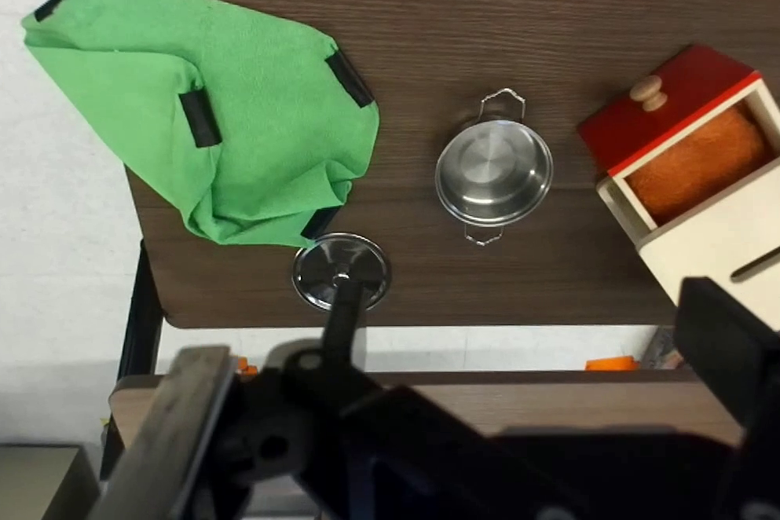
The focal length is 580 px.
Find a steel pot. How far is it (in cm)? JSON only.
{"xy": [494, 163], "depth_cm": 49.1}
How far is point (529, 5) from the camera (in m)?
0.432
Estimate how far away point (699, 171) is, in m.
0.431
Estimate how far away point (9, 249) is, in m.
1.342
